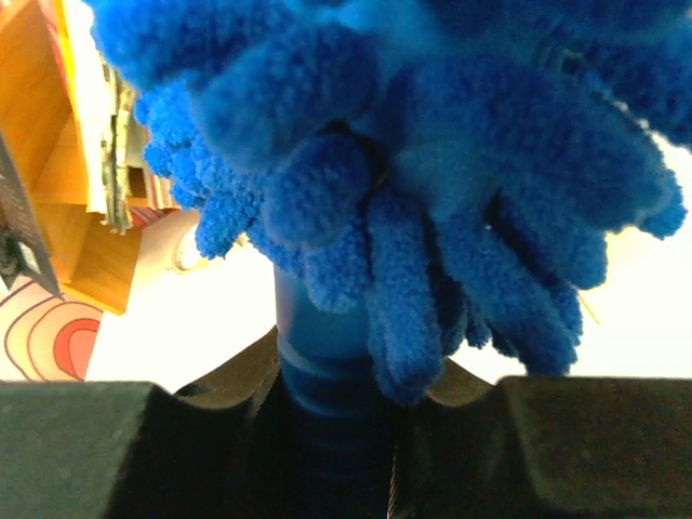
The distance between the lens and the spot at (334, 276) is 6.0 centimetres.
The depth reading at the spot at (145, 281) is 57.9 centimetres.
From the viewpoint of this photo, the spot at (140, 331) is 52.4 centimetres away.
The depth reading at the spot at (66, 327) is 60.0 centimetres.
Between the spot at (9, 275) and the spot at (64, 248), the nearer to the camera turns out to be the spot at (9, 275).
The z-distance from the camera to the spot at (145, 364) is 48.2 centimetres.
